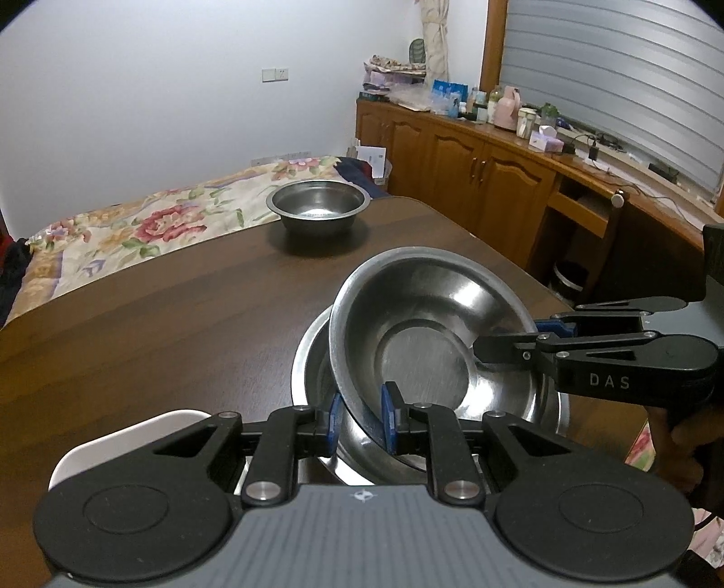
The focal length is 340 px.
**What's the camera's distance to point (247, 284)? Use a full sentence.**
The distance from the camera to point (247, 284) comes out to 33.0 centimeters.

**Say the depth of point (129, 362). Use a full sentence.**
Point (129, 362) has a depth from the camera of 24.1 centimeters.

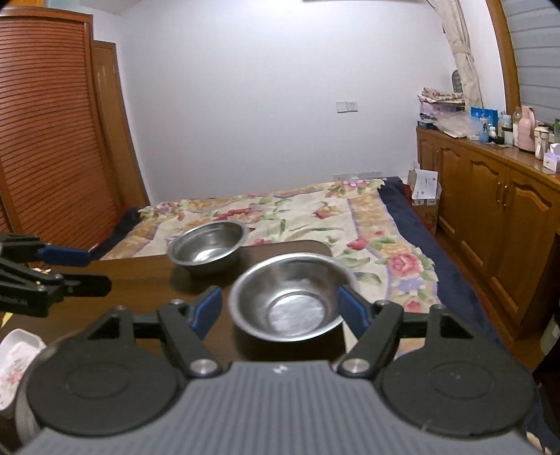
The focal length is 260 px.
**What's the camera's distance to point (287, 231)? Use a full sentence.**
The distance from the camera to point (287, 231) comes out to 105.3 centimeters.

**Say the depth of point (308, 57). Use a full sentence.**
Point (308, 57) has a depth from the camera of 168.0 centimeters.

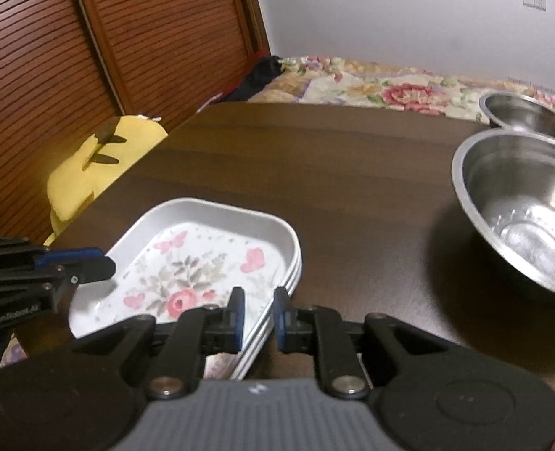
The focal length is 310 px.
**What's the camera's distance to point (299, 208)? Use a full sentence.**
The distance from the camera to point (299, 208) comes out to 27.9 centimeters.

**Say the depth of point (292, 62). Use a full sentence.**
Point (292, 62) has a depth from the camera of 127.7 centimeters.

